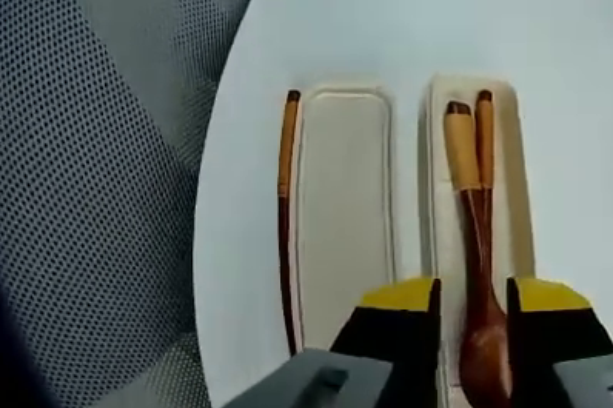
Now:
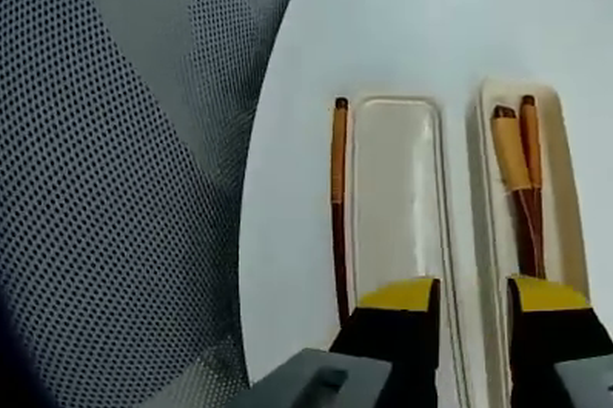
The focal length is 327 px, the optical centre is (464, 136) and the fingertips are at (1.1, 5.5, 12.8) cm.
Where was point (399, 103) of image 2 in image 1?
[350, 97]
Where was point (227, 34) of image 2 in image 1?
[191, 24]
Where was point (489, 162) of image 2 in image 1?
[438, 160]
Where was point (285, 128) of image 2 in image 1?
[241, 120]
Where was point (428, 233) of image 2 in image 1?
[374, 231]
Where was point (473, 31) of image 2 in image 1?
[435, 24]
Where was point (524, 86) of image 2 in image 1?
[481, 82]
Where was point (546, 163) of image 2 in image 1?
[498, 163]
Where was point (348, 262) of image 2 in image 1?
[292, 257]
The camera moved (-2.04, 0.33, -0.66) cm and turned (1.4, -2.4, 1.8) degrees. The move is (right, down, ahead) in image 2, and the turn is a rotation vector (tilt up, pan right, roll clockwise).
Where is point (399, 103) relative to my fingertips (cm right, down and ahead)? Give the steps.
Same point in image 1: (350, 97)
Lens distortion: too large to triangulate
Depth ≈ 19.7 cm
Right of the camera = (x - centre x) × depth / focal length = (399 - 464) × 19.7 / 327 = -3.9 cm
Down from the camera = (y - centre y) × depth / focal length = (103 - 136) × 19.7 / 327 = -2.0 cm
Offset = (right, down, depth) - fingertips = (-3.9, -2.0, 19.7) - (1.1, 5.5, 12.8) = (-5.0, -7.5, 6.9) cm
Between the fingers? no
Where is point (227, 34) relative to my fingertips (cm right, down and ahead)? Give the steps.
Same point in image 1: (191, 24)
Lens distortion: too large to triangulate
Depth ≈ 16.2 cm
Right of the camera ≈ -15.3 cm
Down from the camera ≈ -6.6 cm
Offset = (right, down, depth) - fingertips = (-15.3, -6.6, 16.2) - (1.1, 5.5, 12.8) = (-16.4, -12.1, 3.4) cm
Between the fingers? no
